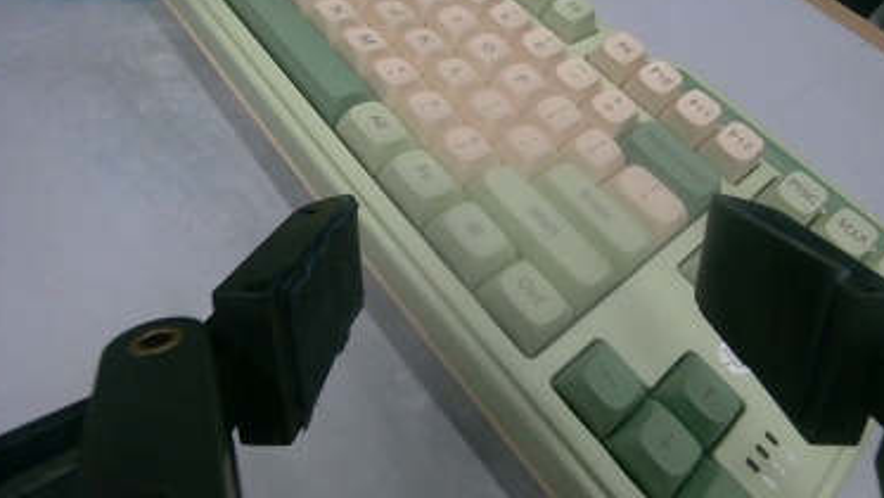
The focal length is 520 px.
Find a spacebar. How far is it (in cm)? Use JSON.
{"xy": [332, 86], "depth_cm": 16.5}
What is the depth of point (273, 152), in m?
0.18
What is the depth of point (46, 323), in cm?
13.0
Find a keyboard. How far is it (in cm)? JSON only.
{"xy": [534, 148], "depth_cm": 16.7}
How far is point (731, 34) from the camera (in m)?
0.31
